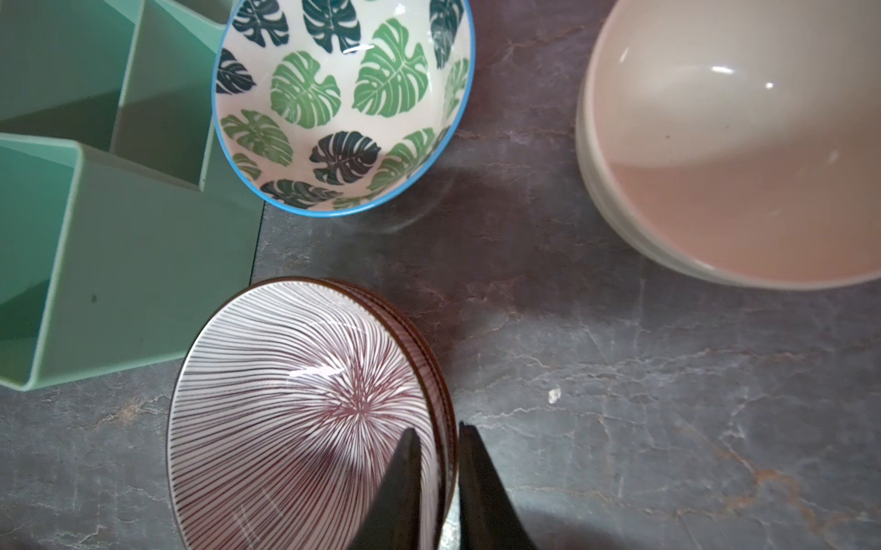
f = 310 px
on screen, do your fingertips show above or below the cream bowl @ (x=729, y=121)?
below
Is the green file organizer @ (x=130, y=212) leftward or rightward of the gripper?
left
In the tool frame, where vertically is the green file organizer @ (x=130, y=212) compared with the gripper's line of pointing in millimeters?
51 up
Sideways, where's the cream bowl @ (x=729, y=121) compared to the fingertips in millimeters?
137 to the right
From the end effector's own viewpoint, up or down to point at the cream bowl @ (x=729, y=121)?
up
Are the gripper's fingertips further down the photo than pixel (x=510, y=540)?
no
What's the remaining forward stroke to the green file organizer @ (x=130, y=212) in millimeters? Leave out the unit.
58
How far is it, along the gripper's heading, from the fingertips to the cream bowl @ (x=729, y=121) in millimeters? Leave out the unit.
96
